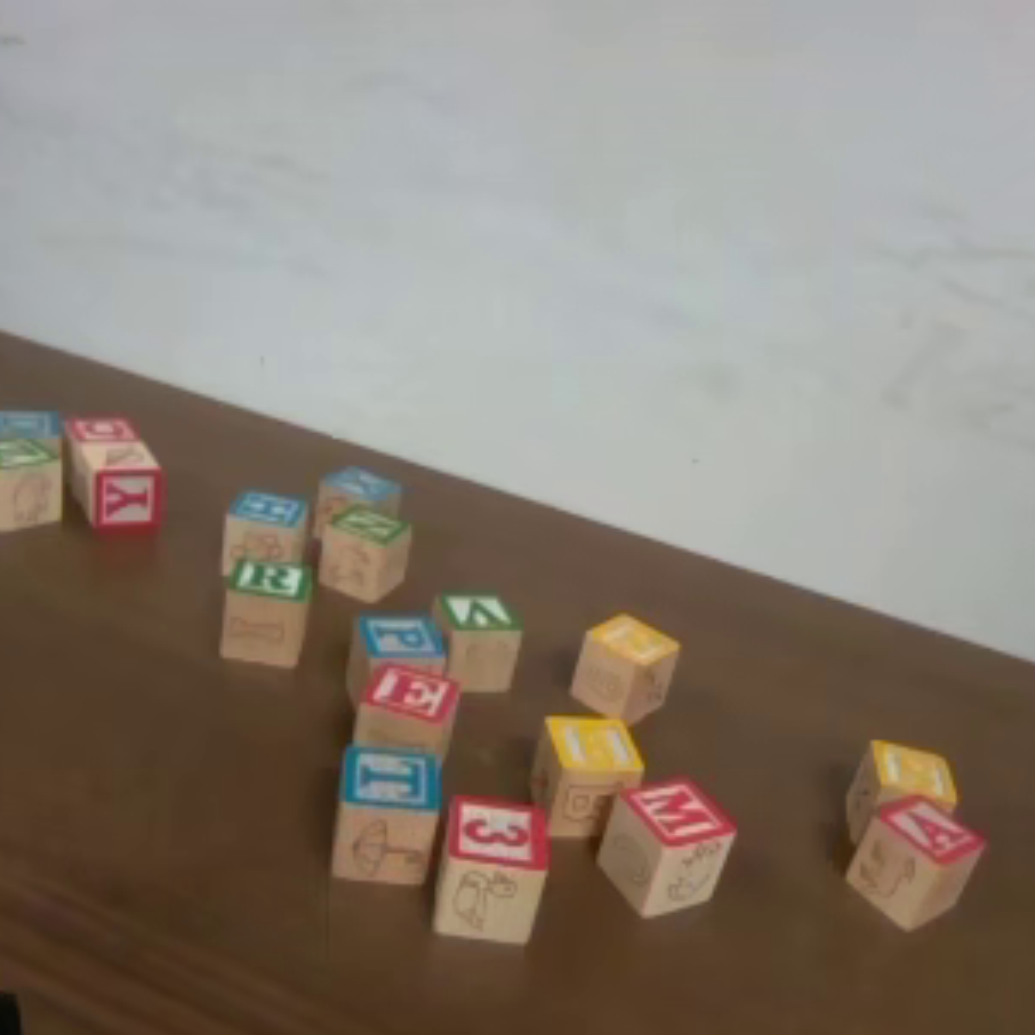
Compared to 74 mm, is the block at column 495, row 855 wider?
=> Nope
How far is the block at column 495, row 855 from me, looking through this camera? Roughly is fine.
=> Around 0.33 m.
